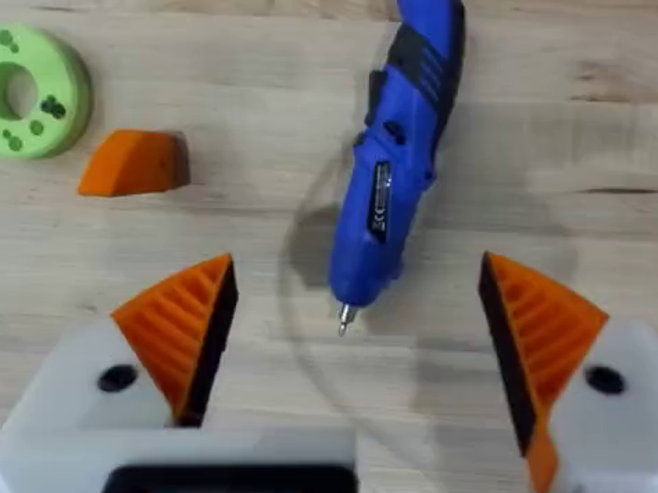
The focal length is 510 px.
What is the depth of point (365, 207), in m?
0.314
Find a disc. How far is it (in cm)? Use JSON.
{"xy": [21, 92], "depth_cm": 35.7}
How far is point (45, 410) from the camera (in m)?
0.111
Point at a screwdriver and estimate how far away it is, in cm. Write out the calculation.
Location: (392, 153)
Edges: (353, 153), (433, 173)
Size in pixels = √((433 − 353)² + (173 − 153)²) = 82 px
Real size ≈ 5.2 cm
Depth = focal length × real size ÷ size in pixels = 510 × 5.2 ÷ 82 = 32.3 cm
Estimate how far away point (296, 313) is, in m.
0.370
